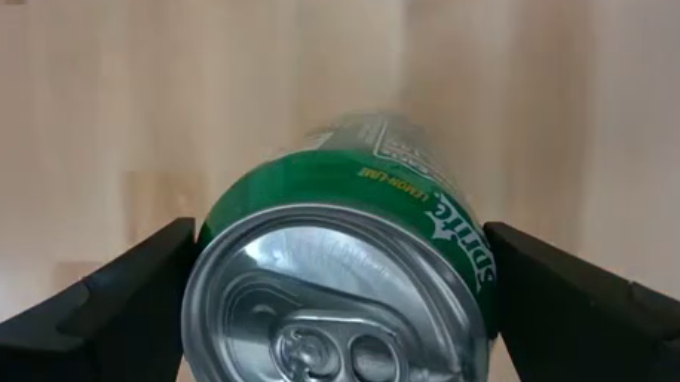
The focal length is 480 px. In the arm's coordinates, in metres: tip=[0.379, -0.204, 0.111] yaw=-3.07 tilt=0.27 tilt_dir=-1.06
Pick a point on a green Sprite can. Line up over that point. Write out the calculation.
Green Sprite can: pixel (340, 287)
Spot straight below the gripper: (341, 241)
Gap right in the picture: about 0.000 m
Gap up in the picture: about -0.001 m
Picture right, in the arm's axes = (cos(yaw), sin(yaw)) = (cos(-3.07), sin(-3.07)) = (-0.997, -0.072)
Picture up, in the arm's axes = (-sin(yaw), cos(yaw)) = (0.072, -0.997)
Move = gap right * picture right + gap up * picture up = 0.000 * (-0.997, -0.072) + (-0.001) * (0.072, -0.997) = (0.000, 0.001) m
New position = tip + move = (0.379, -0.204) + (0.000, 0.001) = (0.379, -0.203) m
Distance to move = sqrt(0.000^2 + 0.001^2) = 0.001 m
Lined up before moving (within 0.02 m)? 0.001 < 0.02, so yes
